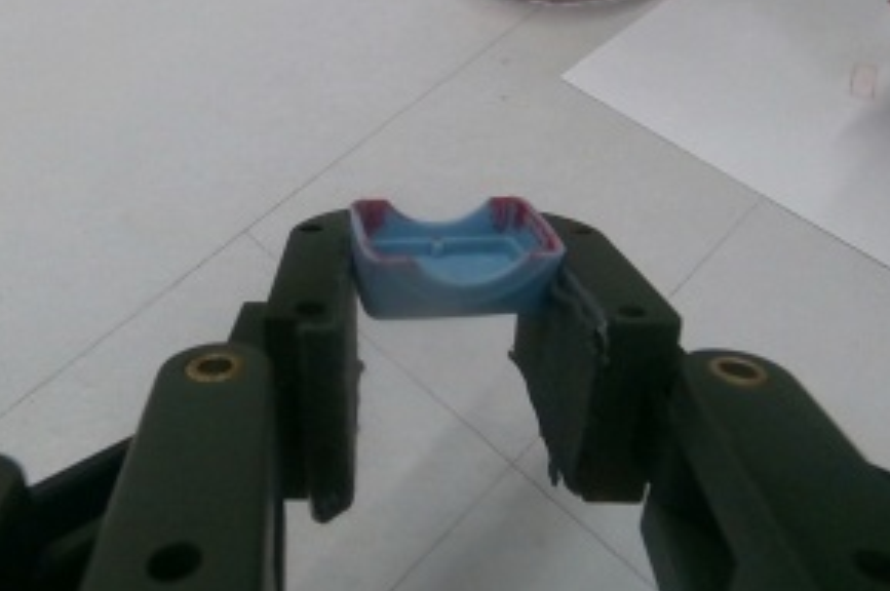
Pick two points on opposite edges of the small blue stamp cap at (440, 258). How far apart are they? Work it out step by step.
Actual size ≈ 3.1 cm
Opposite edges: (355, 260), (565, 256)
Size in the image = sqrt((565 - 355)^2 + (260 - 256)^2) = 210 px
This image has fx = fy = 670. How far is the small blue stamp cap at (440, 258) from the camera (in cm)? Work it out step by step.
Distance = focal length * actual size / size in the image = 670 * 3.1 / 210 = 9.9 cm
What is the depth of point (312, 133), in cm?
19.0
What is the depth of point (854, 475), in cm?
6.3
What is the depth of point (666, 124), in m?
0.18
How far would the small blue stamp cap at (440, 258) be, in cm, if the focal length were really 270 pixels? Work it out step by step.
Distance = focal length * actual size / size in the image = 270 * 3.1 / 210 = 4.0 cm
